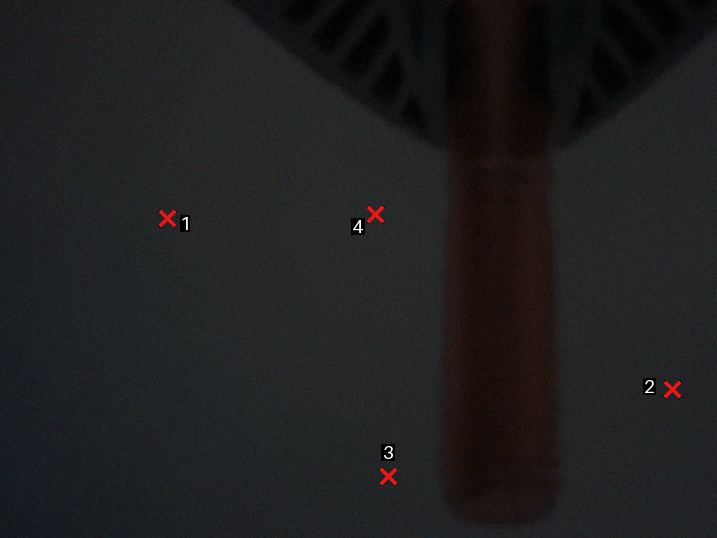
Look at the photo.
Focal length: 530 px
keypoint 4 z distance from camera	0.163 meters.
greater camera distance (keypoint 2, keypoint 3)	Keypoint 3.
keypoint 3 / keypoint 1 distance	0.122 meters.
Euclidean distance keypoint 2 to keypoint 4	0.104 meters.
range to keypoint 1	0.177 meters.
